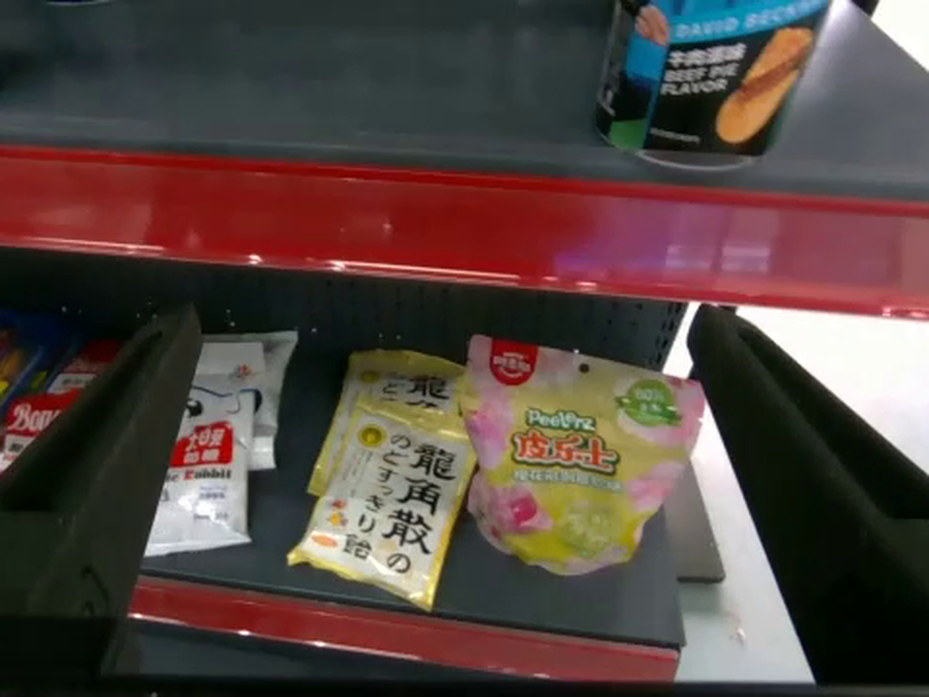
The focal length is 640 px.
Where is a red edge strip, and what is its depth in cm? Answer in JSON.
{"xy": [401, 636], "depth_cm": 55.3}
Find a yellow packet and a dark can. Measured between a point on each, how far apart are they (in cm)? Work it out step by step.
Yellow packet: at (376, 541), depth ≈ 56.5 cm
Dark can: at (707, 57), depth ≈ 19.3 cm
Gap across the image ≈ 28.0 cm
Depth gap = 56.5 − 19.3 = 37.2 cm
Distance = √(gap across the image² + depth gap²) = √(28.0² + 37.2²) = 46.6 cm
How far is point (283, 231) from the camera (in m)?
0.23
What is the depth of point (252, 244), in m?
0.24
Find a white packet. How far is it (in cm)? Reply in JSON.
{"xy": [275, 339], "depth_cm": 72.7}
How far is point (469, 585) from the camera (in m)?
0.56
